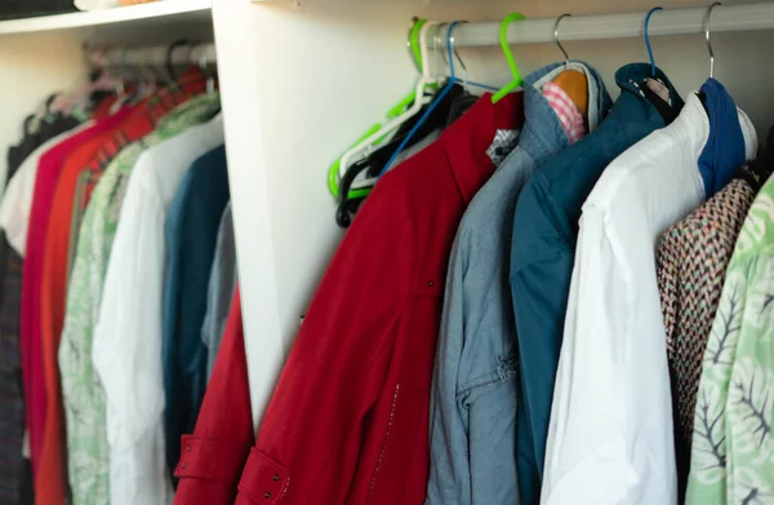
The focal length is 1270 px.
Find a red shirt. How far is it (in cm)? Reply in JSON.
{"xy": [35, 278], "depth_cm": 230.5}
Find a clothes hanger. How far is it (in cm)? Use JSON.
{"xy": [390, 114], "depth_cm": 218.0}
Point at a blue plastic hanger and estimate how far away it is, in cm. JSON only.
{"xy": [437, 97], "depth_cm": 215.8}
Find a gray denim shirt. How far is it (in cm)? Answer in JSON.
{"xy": [219, 289], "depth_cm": 219.3}
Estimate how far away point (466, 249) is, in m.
1.815
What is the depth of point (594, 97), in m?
1.963
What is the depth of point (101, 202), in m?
2.219
